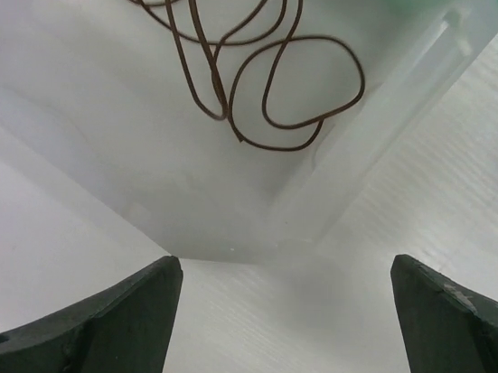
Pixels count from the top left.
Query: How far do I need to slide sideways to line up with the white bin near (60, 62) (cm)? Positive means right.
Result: -10.7
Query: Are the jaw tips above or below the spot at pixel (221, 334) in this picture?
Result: Above
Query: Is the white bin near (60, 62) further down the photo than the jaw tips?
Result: No
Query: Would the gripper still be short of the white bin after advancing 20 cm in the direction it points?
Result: No
